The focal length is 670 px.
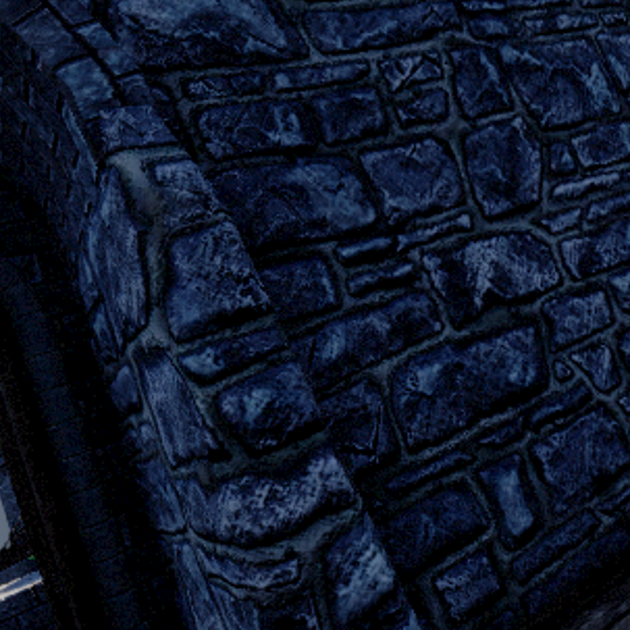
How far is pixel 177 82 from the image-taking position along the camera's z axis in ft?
9.43

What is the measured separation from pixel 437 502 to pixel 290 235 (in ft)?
4.37

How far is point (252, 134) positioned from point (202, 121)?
220 mm

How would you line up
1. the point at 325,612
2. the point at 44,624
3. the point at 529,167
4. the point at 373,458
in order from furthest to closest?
1. the point at 44,624
2. the point at 529,167
3. the point at 373,458
4. the point at 325,612

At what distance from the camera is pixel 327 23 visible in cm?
327

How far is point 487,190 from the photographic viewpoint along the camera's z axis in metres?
3.44

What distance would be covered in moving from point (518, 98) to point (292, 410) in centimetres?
236

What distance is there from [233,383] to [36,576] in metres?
5.25

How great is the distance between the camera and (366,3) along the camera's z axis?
3408 millimetres

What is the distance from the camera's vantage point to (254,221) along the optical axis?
286 centimetres

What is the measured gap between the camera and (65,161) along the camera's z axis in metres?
2.95

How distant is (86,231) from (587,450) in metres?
2.66

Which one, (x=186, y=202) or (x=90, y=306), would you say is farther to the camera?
(x=90, y=306)

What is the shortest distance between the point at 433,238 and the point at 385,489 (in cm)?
123

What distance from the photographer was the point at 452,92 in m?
3.50

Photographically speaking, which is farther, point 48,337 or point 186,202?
point 48,337

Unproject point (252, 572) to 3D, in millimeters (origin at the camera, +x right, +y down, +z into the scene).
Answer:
(-208, 904, 2354)

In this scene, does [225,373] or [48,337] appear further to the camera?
[48,337]

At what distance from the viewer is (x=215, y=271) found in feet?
8.11

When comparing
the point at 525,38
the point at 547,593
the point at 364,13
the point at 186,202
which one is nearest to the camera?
the point at 186,202

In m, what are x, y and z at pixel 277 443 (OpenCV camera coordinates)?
(-0.12, 0.46, 2.41)

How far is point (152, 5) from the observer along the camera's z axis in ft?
9.56

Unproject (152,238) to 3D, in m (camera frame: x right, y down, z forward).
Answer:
(-0.57, -0.28, 2.46)
